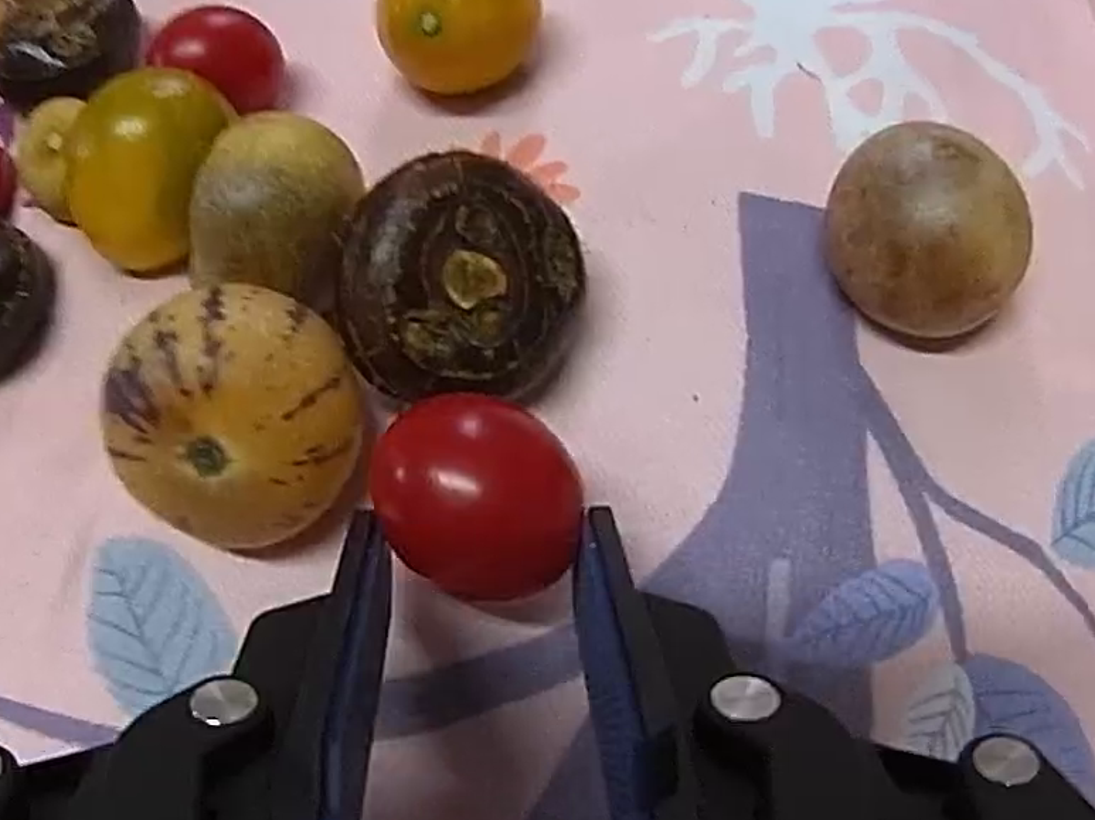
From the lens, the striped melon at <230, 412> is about 121 millimeters away.
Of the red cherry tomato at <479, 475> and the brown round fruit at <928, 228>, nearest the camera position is the red cherry tomato.
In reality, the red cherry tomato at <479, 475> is 27 millimeters wide.
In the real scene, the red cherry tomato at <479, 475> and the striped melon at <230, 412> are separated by 38 millimeters, point to point.
